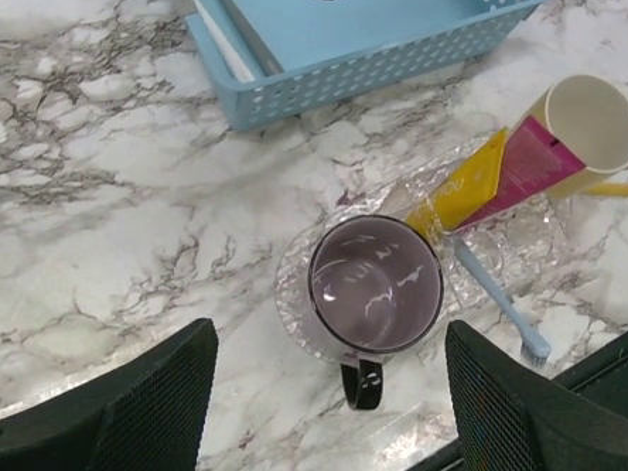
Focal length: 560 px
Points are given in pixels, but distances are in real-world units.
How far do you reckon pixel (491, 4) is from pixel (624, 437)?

Around 52.3 centimetres.

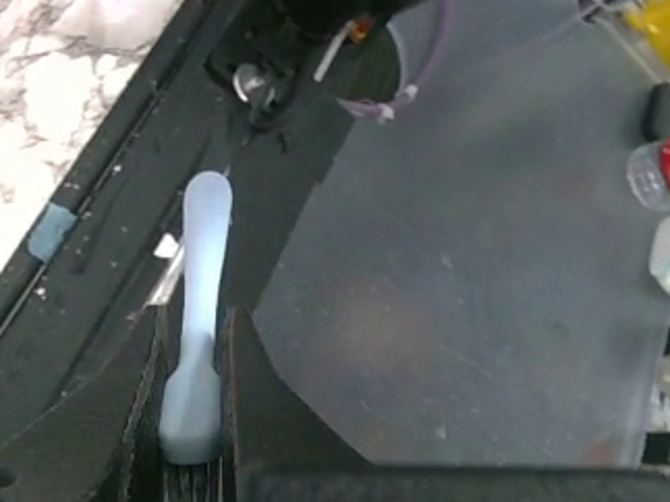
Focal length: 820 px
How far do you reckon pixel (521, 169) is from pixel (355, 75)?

Around 18.3 centimetres.

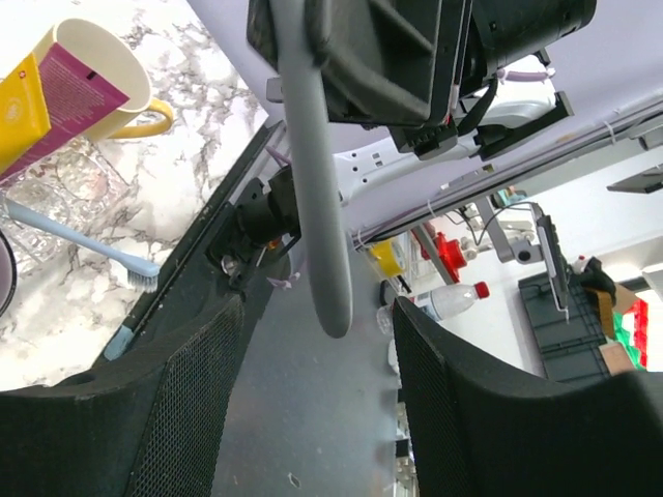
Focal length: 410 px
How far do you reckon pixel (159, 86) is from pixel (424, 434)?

Around 56.9 centimetres.

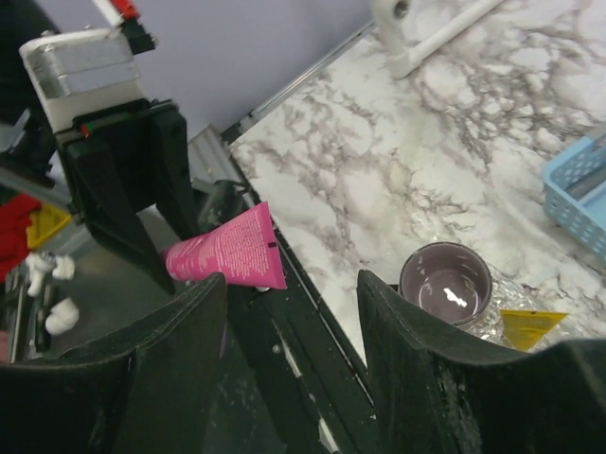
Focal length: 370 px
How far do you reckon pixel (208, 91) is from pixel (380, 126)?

Around 33.4 centimetres.

